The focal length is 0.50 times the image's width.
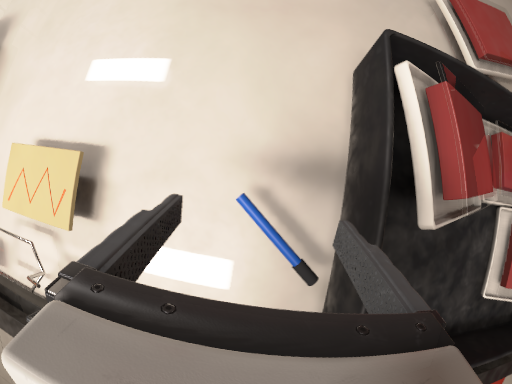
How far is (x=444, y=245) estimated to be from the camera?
37.1cm

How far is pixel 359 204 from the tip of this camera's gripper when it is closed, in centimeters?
16.6

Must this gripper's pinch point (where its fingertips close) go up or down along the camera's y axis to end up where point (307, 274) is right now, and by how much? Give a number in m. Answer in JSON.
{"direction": "down", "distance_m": 0.096}

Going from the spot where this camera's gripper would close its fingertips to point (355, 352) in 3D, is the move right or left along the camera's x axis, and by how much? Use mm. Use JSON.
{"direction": "right", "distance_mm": 24}

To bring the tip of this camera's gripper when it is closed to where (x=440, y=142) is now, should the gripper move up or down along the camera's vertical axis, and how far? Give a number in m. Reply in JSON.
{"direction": "up", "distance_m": 0.082}

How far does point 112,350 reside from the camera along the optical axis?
0.148ft

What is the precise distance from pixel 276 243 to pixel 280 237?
0.034 feet

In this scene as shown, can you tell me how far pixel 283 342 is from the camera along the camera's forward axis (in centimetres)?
6.0

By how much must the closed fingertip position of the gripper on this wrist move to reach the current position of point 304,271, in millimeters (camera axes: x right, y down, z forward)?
(67, 91, 151)

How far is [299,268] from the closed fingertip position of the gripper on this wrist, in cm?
18.4

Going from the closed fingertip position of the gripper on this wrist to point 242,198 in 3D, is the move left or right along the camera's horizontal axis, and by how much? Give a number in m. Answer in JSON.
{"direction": "left", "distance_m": 0.022}

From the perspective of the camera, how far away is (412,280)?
366mm

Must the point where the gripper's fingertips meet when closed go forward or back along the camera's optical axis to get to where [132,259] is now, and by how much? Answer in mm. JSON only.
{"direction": "back", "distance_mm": 92}

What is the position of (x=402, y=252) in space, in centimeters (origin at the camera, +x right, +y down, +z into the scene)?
(24.1, 9.9, 36.9)

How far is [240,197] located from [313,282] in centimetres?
16.5

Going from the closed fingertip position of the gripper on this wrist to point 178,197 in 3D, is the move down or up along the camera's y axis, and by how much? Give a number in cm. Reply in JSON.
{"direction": "up", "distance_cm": 2.0}

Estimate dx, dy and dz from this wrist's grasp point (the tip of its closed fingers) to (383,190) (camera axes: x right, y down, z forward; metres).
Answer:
(0.134, -0.026, 0.048)

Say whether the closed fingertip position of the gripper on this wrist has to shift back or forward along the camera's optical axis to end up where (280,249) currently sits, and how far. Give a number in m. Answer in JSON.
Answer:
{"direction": "forward", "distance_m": 0.156}

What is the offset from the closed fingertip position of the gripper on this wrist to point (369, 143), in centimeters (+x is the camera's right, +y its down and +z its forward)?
(14.1, -8.6, 9.6)
